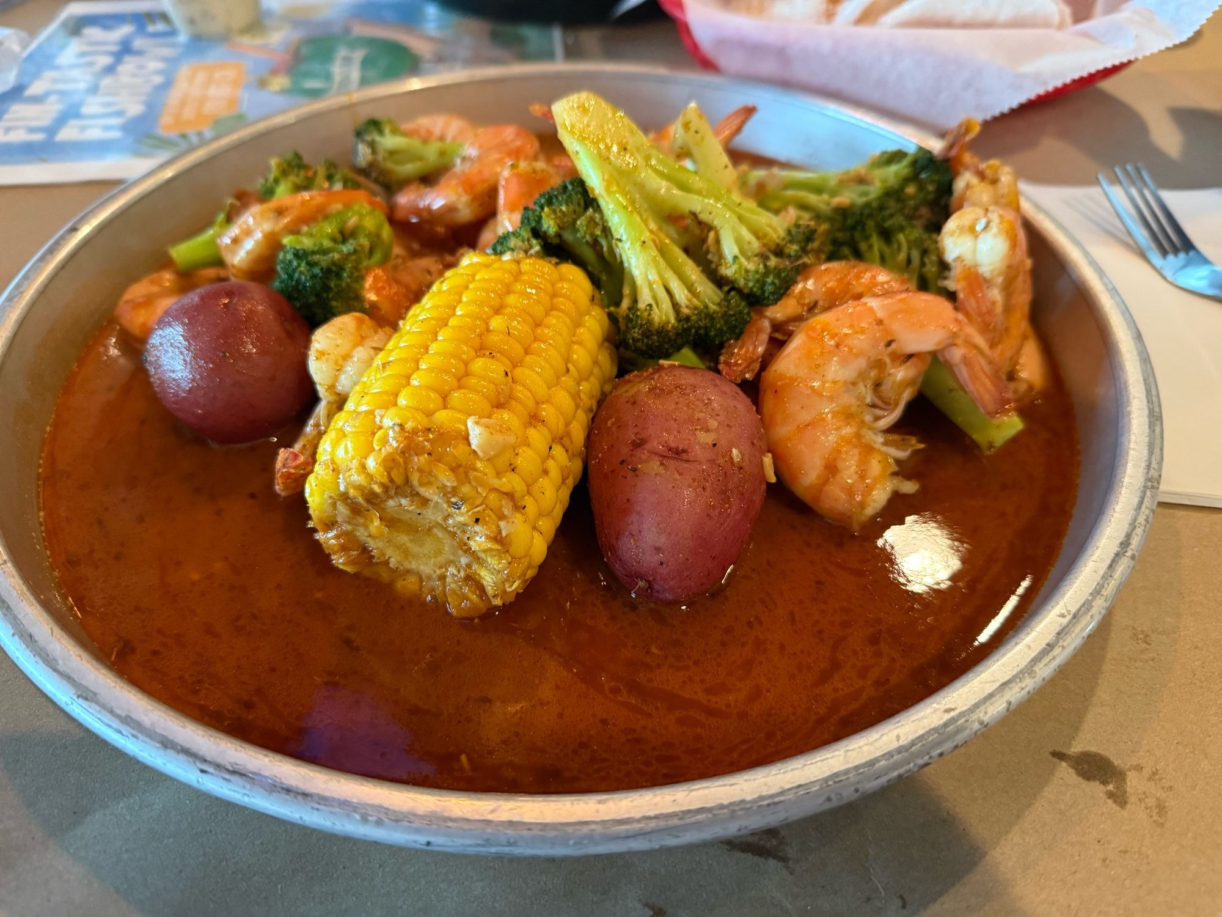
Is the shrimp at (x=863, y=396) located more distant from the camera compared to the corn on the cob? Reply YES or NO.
YES
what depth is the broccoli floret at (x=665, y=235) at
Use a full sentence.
The camera is separated from the broccoli floret at (x=665, y=235) by 8.8in.
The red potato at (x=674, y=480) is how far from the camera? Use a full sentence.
The distance from the camera to the red potato at (x=674, y=480) is 7.3in.
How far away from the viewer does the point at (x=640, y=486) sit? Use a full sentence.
Along the camera's viewing axis, the point at (x=640, y=486) is 7.3in out.
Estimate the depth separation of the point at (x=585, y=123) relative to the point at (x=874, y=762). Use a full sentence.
Along the viewing axis, the point at (x=585, y=123) lies beyond the point at (x=874, y=762) by 2.6in.
